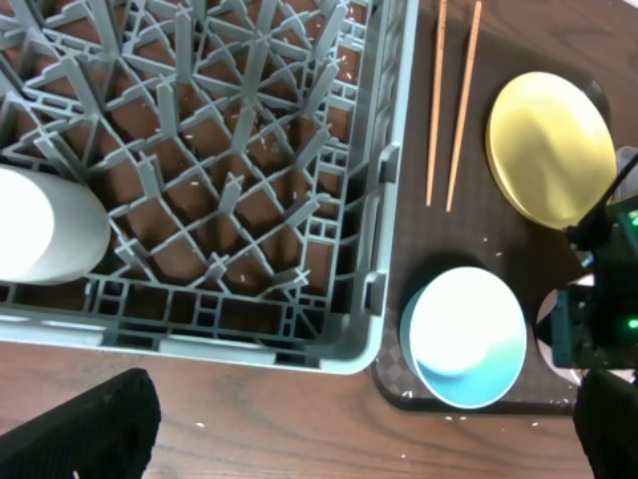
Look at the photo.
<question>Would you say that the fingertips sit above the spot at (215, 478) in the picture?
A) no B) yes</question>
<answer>B)</answer>
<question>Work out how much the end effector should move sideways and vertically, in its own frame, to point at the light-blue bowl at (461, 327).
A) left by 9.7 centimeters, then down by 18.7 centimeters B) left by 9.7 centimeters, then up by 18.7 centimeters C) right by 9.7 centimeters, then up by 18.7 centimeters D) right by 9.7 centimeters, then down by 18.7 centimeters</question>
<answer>D)</answer>
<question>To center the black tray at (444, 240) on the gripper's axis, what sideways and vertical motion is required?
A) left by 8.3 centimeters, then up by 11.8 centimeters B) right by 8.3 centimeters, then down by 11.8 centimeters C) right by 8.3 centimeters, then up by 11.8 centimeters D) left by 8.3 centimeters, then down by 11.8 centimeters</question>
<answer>B)</answer>
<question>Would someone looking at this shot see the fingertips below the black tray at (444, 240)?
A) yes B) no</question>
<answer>A)</answer>
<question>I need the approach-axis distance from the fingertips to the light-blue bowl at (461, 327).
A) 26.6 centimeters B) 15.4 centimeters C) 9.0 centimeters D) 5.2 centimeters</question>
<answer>A)</answer>
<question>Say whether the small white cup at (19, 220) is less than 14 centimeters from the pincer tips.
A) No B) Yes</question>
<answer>A)</answer>
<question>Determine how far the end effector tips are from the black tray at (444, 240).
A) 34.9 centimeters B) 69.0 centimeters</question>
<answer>A)</answer>
